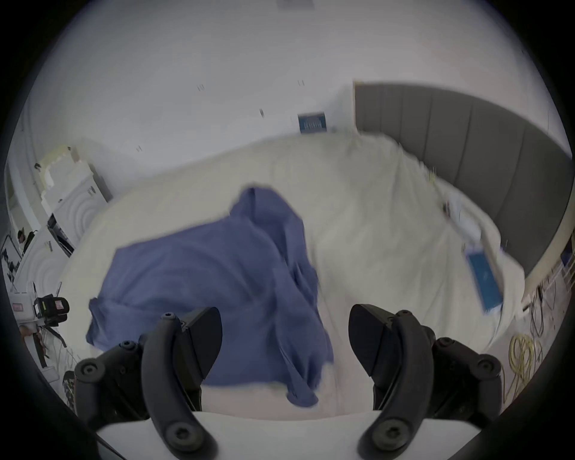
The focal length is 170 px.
[request] What's the extra depth of the point at (168,239) beyond the point at (295,260)? Reply in plain English.
[reply] Around 9.7 cm deeper.
[request] Which of the point at (265,83) and the point at (177,192) is at the front, depth-wise? Reply in plain English.
[reply] Should be the point at (177,192).
[request] The point at (195,199): how much farther than the point at (351,190)? Reply in plain English.
[reply] Around 11.6 cm, I think.
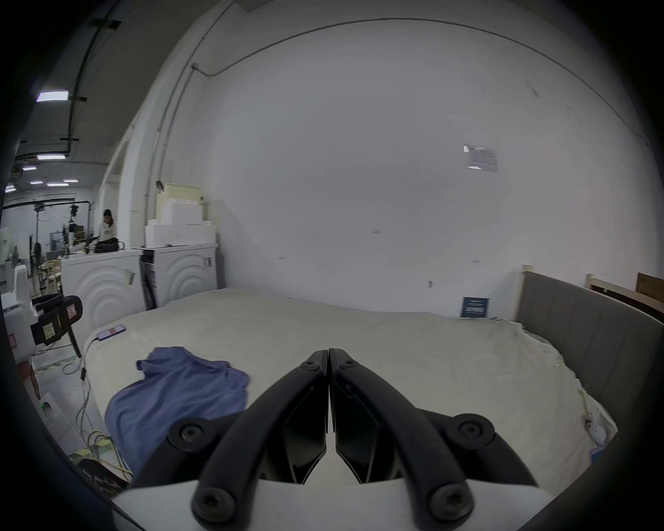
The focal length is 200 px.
[request] What's the extra depth of the point at (369,121) beyond the point at (285,388)? Reply in plain English.
[reply] Around 98.0 cm deeper.
[request] Which of the point at (246,307) and the point at (231,267) is at the front, depth-wise? Reply in plain English.
[reply] Should be the point at (246,307).
[request] The point at (233,233): how much farther than the point at (324,164)? Reply in plain English.
[reply] Around 32.0 cm, I think.
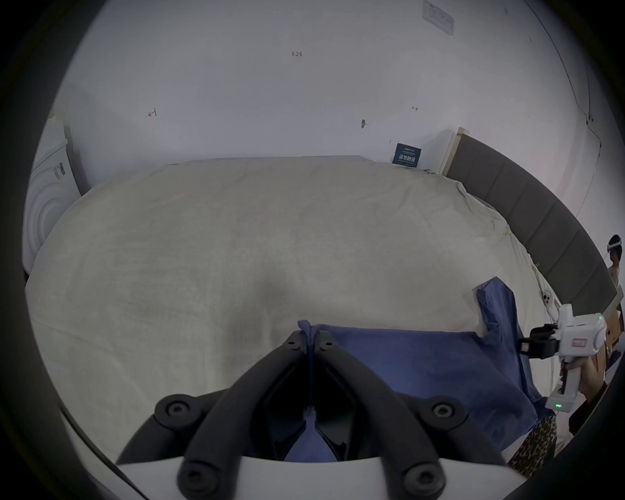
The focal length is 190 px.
[request] What's the extra depth of the point at (376,133) beyond the point at (469,332)? Reply in plain English.
[reply] Around 55.9 cm deeper.
[request] Which of the point at (246,285) and the point at (260,341) is at the front, depth-wise? Reply in plain English.
[reply] Should be the point at (260,341).
[request] The point at (435,200): how much farther than the point at (352,320)? Reply in plain English.
[reply] Around 34.2 cm, I think.
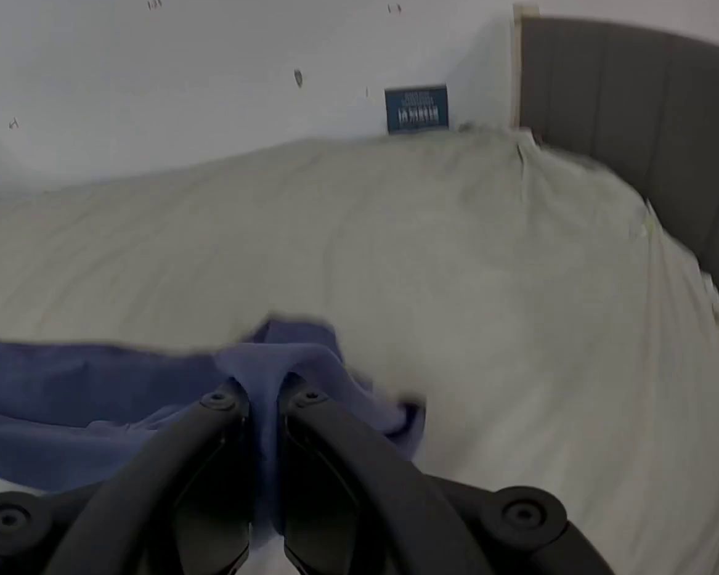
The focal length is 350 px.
[request] What's the extra depth of the point at (482,63) beyond the point at (26,267)? Reply in plain English.
[reply] Around 36.3 cm deeper.
[request] Which of the point at (557,278) and the point at (198,2) is at the front, depth-wise? Reply in plain English.
[reply] Should be the point at (557,278).
[request] The point at (281,130): how much farther than the point at (498,446)? Reply in plain English.
[reply] Around 59.8 cm, I think.
